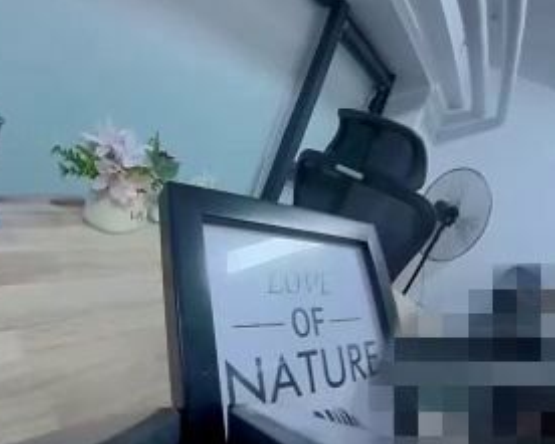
Query: How far is it from the spot at <121, 298> over to the spot at <145, 119>?
(A) 82.7 cm
(B) 37.9 cm
Result: (A) 82.7 cm
Query: Is the spot at <145, 119> more distant from the camera than 70 cm?
(A) No
(B) Yes
Result: (B) Yes
Query: what is distance of the spot at <214, 25> to the camera
(A) 101.6 cm
(B) 216.2 cm
Result: (A) 101.6 cm
Query: What is the depth value of the spot at <121, 298>?
(A) 67.9 cm
(B) 47.4 cm
(C) 97.4 cm
(D) 33.0 cm
Result: (D) 33.0 cm
